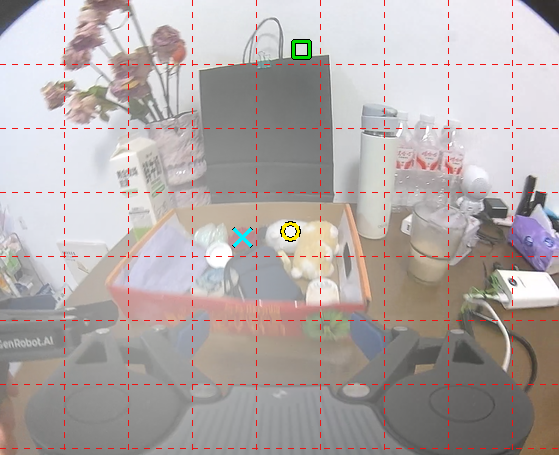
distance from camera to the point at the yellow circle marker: 40.3 centimeters
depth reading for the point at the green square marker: 41.5 centimeters
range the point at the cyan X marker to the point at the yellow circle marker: 8.2 centimeters
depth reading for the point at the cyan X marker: 42.6 centimeters
